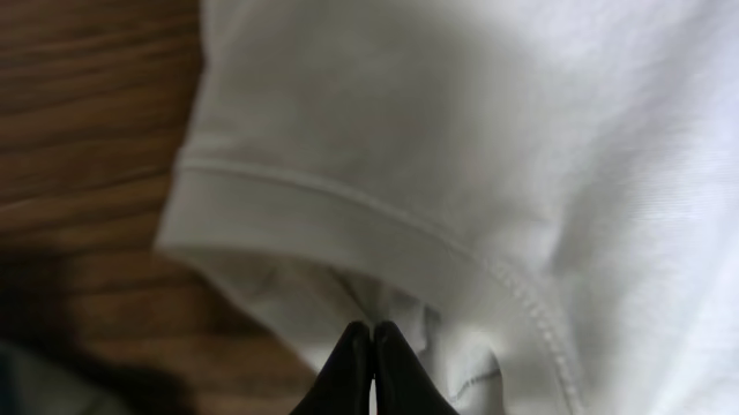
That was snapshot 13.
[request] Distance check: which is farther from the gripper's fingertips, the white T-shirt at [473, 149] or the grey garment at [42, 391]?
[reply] The grey garment
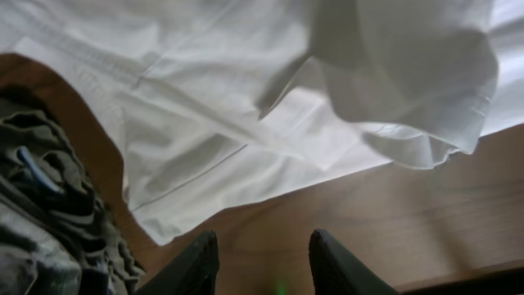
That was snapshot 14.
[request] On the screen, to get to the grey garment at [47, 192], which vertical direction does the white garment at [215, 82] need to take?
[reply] Down
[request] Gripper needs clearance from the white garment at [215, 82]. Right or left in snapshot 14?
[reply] Right
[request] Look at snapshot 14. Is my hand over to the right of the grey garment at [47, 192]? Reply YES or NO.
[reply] YES
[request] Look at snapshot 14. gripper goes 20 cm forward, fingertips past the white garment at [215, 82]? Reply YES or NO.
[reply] YES
